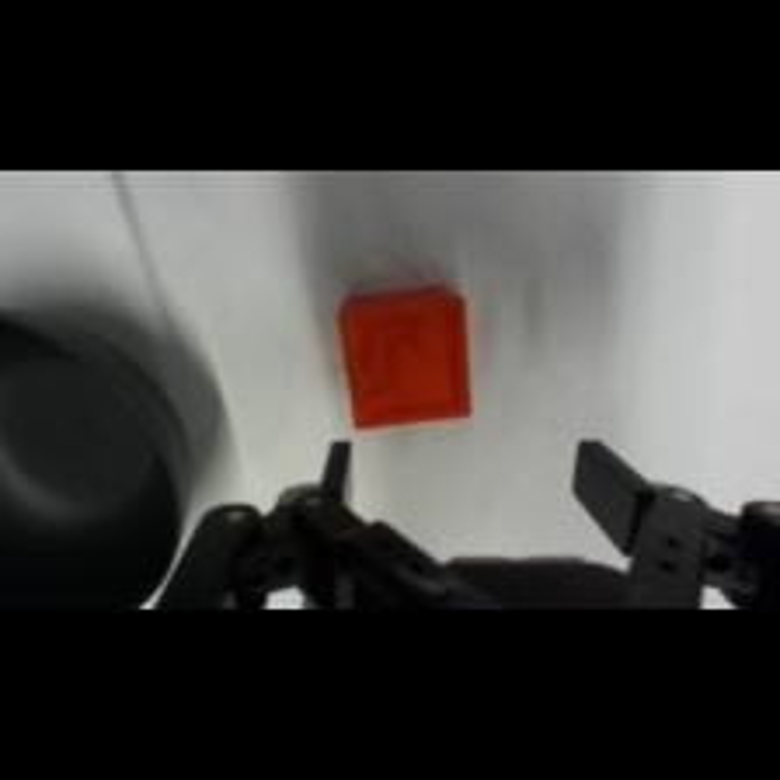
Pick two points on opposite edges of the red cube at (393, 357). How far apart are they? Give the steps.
True size: about 5.2 cm
Edges: (346, 363), (467, 350)
Size in the image = sqrt((467 - 346)^2 + (363 - 350)^2) = 122 px
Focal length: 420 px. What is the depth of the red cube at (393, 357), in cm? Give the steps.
Depth = focal length * true size / size in the image = 420 * 5.2 / 122 = 17.9 cm
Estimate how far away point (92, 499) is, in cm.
25.8
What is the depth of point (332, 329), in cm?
22.8
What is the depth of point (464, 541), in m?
0.272
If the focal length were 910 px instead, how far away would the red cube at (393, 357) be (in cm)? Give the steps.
Depth = focal length * true size / size in the image = 910 * 5.2 / 122 = 38.8 cm
